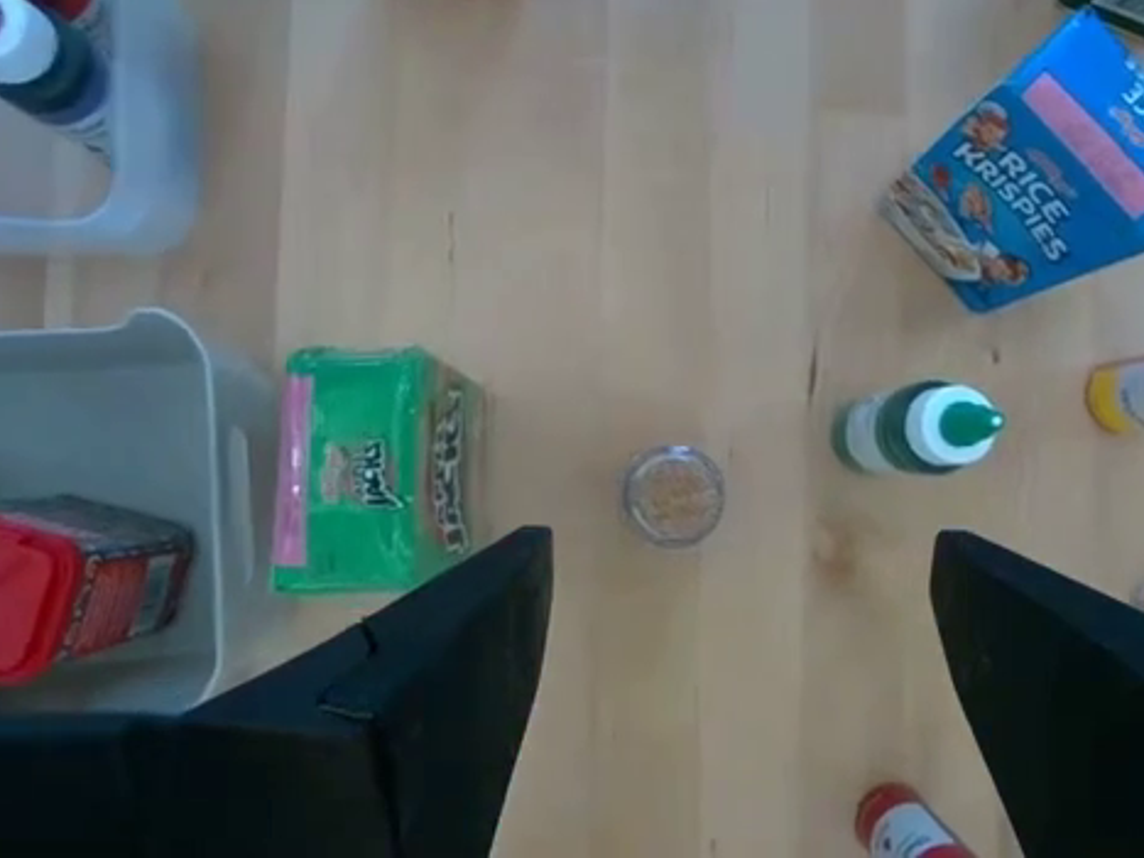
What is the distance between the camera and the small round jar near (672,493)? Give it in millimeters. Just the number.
296
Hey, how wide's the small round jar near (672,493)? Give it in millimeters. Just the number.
38
